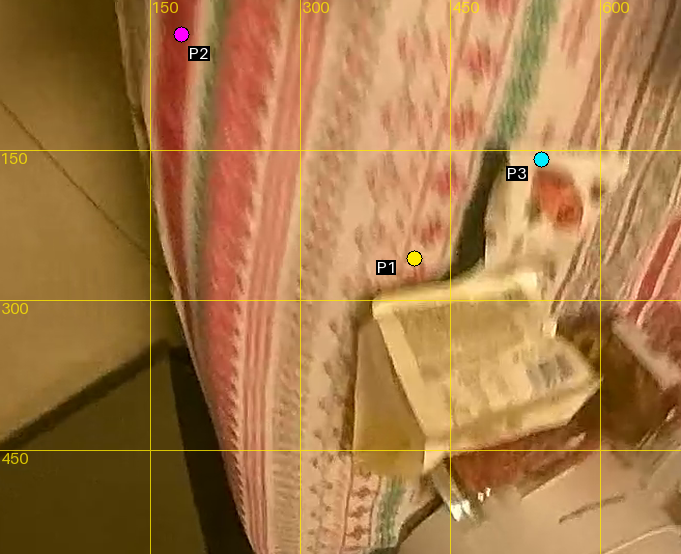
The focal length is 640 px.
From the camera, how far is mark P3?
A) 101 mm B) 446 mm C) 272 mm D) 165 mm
C) 272 mm

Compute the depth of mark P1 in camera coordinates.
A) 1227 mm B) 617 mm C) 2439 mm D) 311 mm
D) 311 mm

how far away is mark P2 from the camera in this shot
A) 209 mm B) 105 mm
A) 209 mm

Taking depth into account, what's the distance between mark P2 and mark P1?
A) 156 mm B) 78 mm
A) 156 mm

